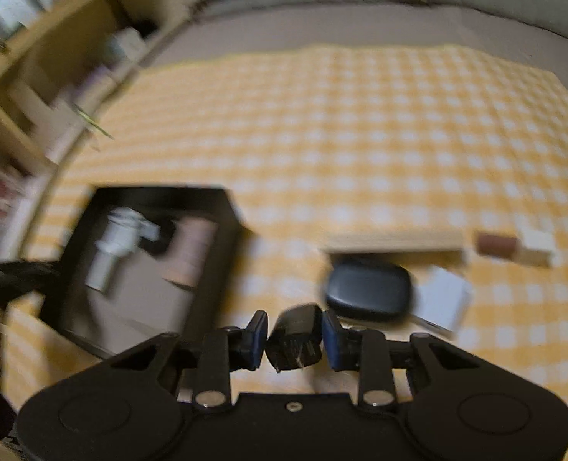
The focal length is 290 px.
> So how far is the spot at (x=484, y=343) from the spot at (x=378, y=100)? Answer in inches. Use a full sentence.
The real-world distance between the spot at (x=484, y=343) and the spot at (x=378, y=100) is approximately 13.3 inches.
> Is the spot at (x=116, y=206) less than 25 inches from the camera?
yep
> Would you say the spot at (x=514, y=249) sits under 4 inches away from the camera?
nope
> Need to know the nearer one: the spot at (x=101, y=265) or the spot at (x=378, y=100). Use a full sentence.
Of the two, the spot at (x=101, y=265) and the spot at (x=378, y=100), the one nearest the camera is the spot at (x=101, y=265).
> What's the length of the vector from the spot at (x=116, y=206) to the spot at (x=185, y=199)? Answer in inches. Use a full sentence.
The distance of the spot at (x=116, y=206) from the spot at (x=185, y=199) is about 5.1 inches.
